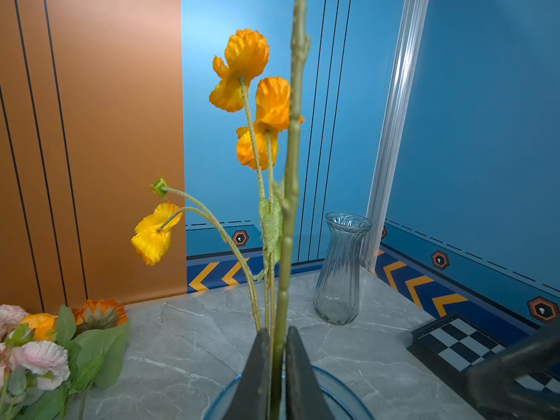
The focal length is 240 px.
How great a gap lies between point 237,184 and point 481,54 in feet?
2.037

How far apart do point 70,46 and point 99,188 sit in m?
0.232

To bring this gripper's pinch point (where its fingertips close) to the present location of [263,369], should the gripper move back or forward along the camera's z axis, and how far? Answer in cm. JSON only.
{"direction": "back", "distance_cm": 2.5}

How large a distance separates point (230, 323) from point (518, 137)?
0.690 metres

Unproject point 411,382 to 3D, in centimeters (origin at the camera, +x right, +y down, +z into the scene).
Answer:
(22.6, 27.7, 41.3)

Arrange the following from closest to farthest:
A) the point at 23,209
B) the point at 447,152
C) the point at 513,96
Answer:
the point at 23,209
the point at 513,96
the point at 447,152

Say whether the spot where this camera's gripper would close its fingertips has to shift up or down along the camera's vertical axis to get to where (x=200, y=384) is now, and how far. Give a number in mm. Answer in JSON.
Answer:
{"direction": "down", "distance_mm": 208}

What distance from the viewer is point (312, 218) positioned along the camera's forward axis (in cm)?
71.5

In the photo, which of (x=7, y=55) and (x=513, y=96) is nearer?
(x=7, y=55)

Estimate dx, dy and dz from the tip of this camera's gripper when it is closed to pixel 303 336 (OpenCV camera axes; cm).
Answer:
(4.9, 19.2, 39.1)

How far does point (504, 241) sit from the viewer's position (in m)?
0.507

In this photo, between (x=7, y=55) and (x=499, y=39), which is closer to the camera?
(x=7, y=55)

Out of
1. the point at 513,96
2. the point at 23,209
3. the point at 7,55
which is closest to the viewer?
the point at 7,55

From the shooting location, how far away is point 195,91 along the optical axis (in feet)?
1.612

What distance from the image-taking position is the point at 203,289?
62.3 cm

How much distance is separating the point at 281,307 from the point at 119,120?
0.515 m

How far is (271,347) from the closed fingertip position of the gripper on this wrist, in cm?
1.3

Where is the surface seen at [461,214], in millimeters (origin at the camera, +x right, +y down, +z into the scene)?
(442, 9, 578)

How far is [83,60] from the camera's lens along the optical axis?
402mm

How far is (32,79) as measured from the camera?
1.257 ft

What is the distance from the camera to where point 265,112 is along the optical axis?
0.614 feet

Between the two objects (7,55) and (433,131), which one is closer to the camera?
(7,55)

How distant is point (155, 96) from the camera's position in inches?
18.15

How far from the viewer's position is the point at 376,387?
1.305 ft

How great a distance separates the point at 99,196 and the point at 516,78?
0.870 m

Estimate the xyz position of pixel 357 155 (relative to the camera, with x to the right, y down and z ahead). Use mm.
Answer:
(238, -158, 721)

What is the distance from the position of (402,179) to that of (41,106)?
0.851 metres
